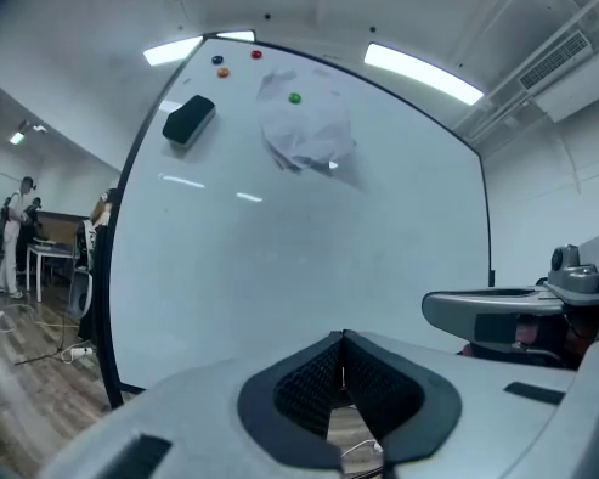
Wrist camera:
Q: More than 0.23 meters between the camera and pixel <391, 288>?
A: yes
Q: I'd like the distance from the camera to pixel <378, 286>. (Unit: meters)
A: 0.396
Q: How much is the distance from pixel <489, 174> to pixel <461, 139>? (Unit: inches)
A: 63.7
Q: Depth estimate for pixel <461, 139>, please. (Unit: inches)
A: 21.9
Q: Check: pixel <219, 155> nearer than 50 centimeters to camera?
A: yes
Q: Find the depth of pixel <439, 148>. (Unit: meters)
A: 0.503
